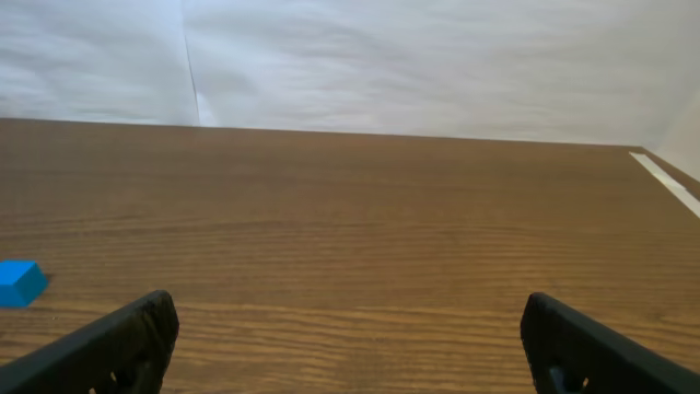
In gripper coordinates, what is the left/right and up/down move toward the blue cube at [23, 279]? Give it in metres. Move the gripper 0.268 m left and 0.120 m down.
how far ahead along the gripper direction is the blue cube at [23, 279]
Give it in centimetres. The blue cube at [23, 279] is 14.7 cm ahead.
